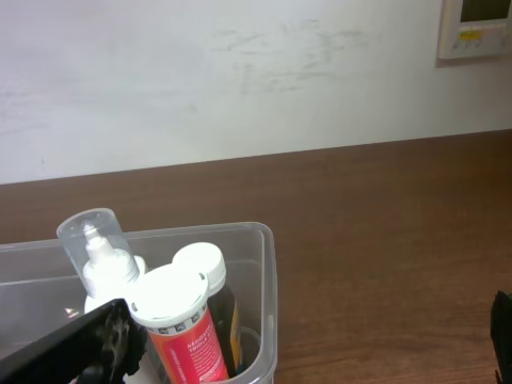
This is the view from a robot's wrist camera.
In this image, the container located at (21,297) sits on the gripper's left.
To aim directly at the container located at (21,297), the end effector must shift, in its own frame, down.
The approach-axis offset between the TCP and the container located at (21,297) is 140 mm.
